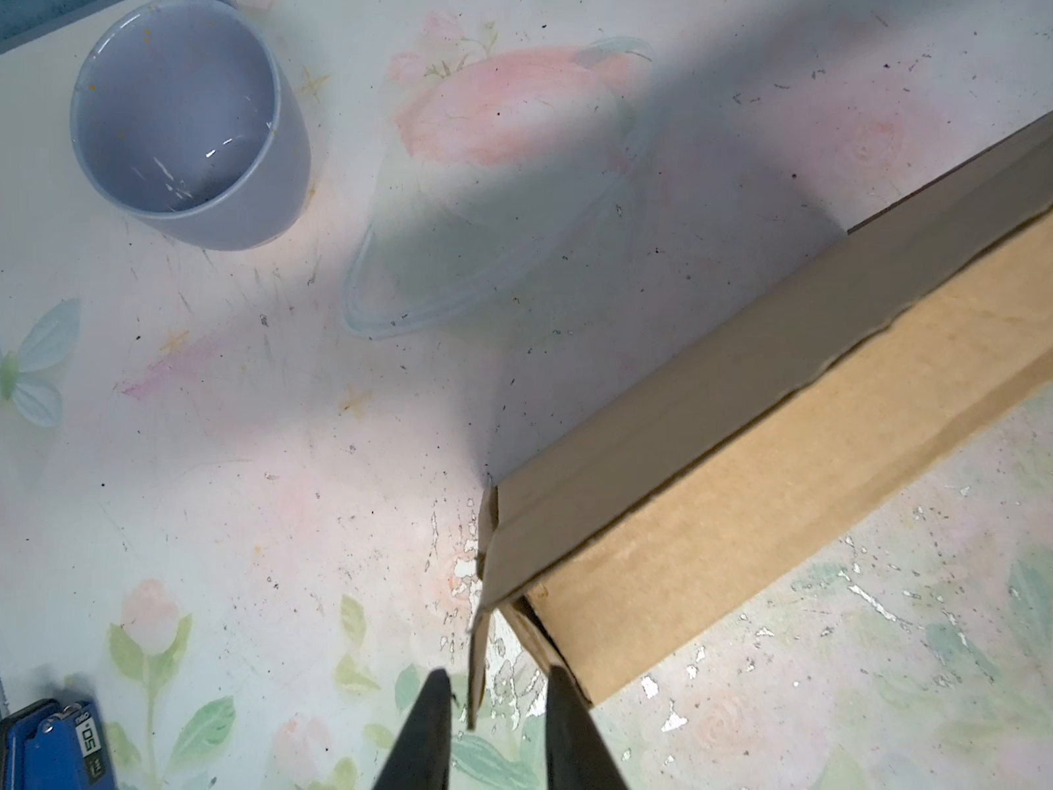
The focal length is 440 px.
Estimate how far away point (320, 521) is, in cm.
29.5
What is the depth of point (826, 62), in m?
0.304
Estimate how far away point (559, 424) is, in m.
0.293
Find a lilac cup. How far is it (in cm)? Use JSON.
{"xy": [185, 128], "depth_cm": 30.1}
